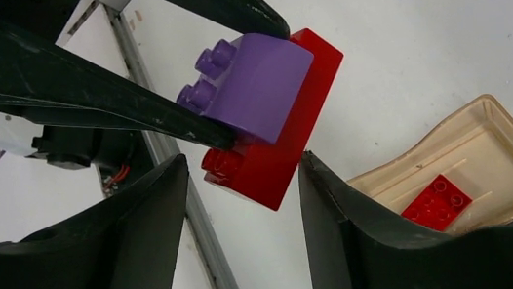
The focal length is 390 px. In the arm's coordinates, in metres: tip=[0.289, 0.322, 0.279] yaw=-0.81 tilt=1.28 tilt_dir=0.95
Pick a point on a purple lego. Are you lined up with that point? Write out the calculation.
Purple lego: pixel (247, 88)
Spot straight below the gripper: (243, 161)
Offset right in the image ≈ 0.023 m
Offset up in the image ≈ 0.013 m
Image right, in the arm's axes = (cos(yaw), sin(yaw)) = (cos(-0.81), sin(-0.81)) = (0.689, -0.724)
Image up, in the arm's axes = (-sin(yaw), cos(yaw)) = (0.724, 0.689)
Move = offset right * image right + offset up * image up = 0.023 * (0.689, -0.724) + 0.013 * (0.724, 0.689) = (0.025, -0.008) m
New position = tip + move = (0.289, 0.322) + (0.025, -0.008) = (0.314, 0.314) m
Length of the move = sqrt(0.025^2 + (-0.008)^2) = 0.026 m
Lined up (within 0.02 m)? 0.026 >= 0.02, so no
